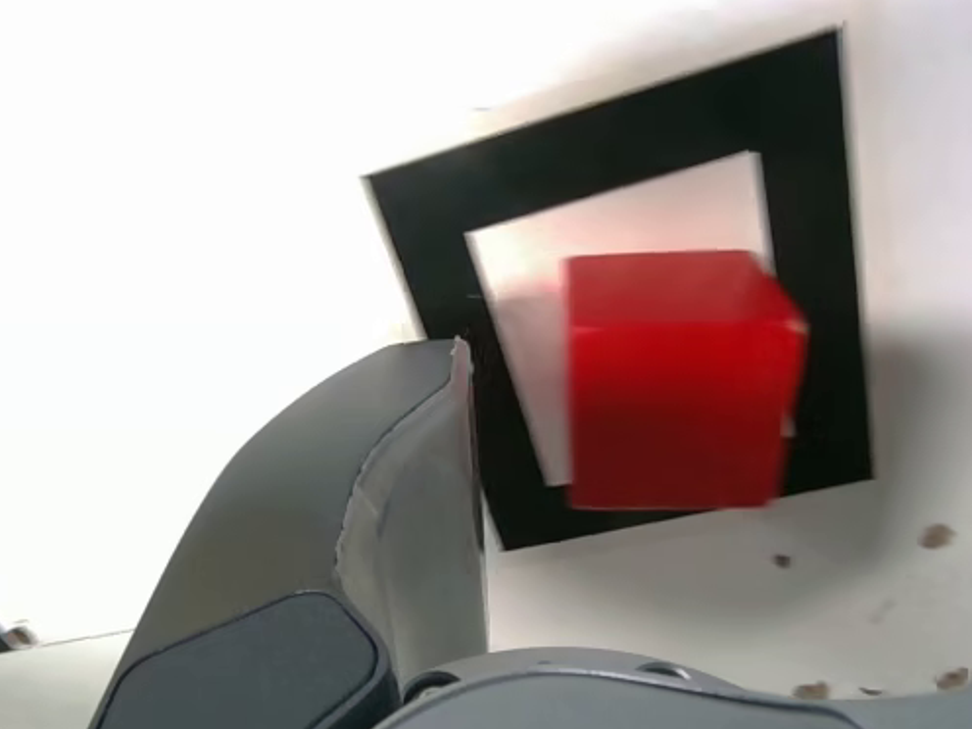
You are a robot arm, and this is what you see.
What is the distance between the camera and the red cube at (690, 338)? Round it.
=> 13 cm
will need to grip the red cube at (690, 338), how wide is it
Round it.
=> 4 cm
